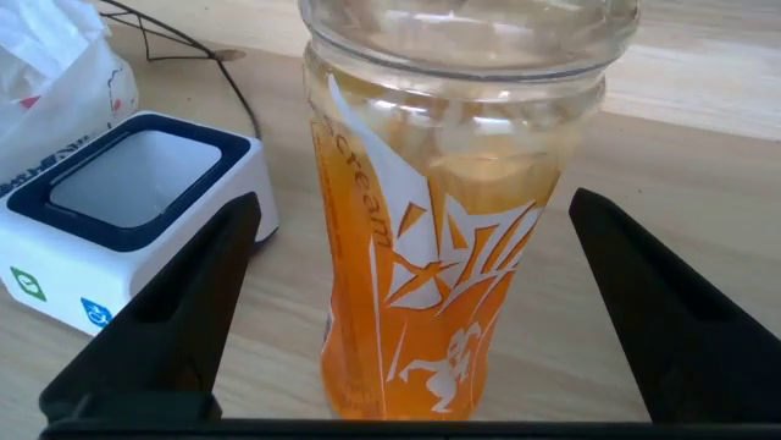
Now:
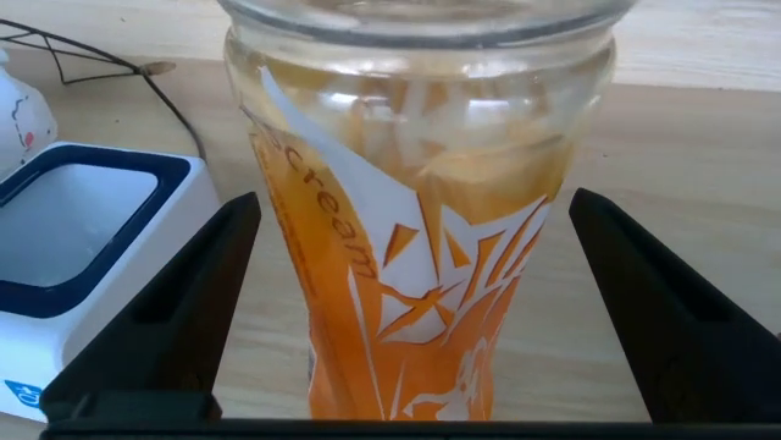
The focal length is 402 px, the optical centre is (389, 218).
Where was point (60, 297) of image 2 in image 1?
[131, 238]
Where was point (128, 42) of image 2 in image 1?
[208, 28]
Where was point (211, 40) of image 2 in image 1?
[282, 35]
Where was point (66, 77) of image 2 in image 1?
[151, 54]
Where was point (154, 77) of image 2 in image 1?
[226, 63]
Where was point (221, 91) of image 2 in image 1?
[283, 82]
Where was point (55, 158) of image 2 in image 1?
[141, 124]
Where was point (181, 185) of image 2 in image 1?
[240, 160]
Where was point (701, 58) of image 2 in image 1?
[760, 106]
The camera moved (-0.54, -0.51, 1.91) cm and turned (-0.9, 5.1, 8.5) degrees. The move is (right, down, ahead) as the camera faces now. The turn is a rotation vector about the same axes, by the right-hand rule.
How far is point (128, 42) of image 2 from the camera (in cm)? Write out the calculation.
Match in image 1: (208, 28)
Lens distortion: small
Without the rotation = (208, 28) rotated by (0.9, -5.1, -8.5) degrees = (133, 44)
Disparity in x = 133 - 128 = 5 px, too small to triangulate
Estimated depth ~ 50.7 cm
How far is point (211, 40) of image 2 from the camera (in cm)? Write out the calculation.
Match in image 1: (282, 35)
Lens distortion: small
Without the rotation = (282, 35) rotated by (0.9, -5.1, -8.5) degrees = (214, 43)
Disparity in x = 214 - 211 = 3 px, too small to triangulate
Estimated depth ~ 48.7 cm
